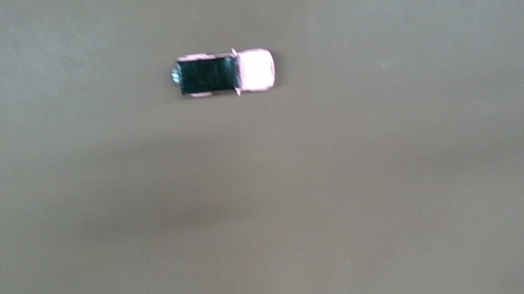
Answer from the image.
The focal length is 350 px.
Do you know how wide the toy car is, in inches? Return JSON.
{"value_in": 1.8}
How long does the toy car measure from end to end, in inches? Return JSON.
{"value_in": 5.4}
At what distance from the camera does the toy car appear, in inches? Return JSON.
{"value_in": 17.9}
